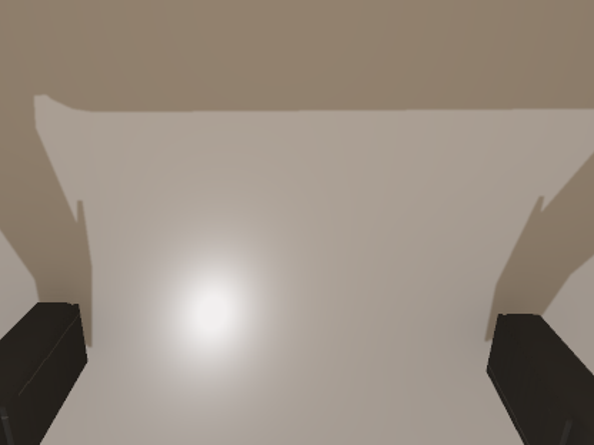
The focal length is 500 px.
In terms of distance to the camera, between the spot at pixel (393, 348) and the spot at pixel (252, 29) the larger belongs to the spot at pixel (393, 348).
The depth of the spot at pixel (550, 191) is eleven centimetres.
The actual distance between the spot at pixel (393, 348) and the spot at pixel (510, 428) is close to four centimetres.
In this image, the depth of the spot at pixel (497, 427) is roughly fourteen centimetres.
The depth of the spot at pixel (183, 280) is eleven centimetres.
